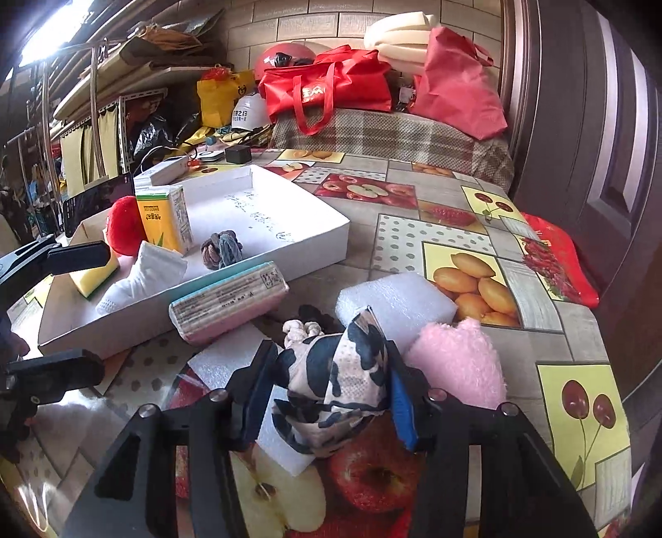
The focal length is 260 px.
Query: does the surface at (302, 194) exceed 5 inches in distance from the camera
Write 1 for yes and 0 for no.
Result: 1
Query: how far between the surface at (500, 200) and the surface at (246, 290)
Result: Around 20.3 inches
Query: Depth reading at the surface at (207, 159)?
Result: Around 22.4 inches
Query: Report the depth value at the surface at (408, 389).
Result: Around 3.2 inches
Query: Looking at this photo, is the surface at (500, 200) or the surface at (265, 493) farther from where the picture was taken?
Result: The surface at (500, 200)
